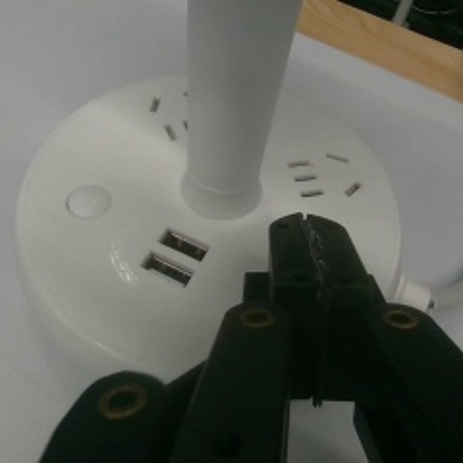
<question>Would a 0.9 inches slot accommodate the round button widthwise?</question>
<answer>Yes.</answer>
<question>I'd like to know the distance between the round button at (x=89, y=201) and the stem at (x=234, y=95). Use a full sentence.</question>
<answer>The direct distance between the round button and the stem works out to 2.5 inches.</answer>
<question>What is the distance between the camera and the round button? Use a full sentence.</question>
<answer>Looking through the camera, the round button is about 4.7 inches away.</answer>
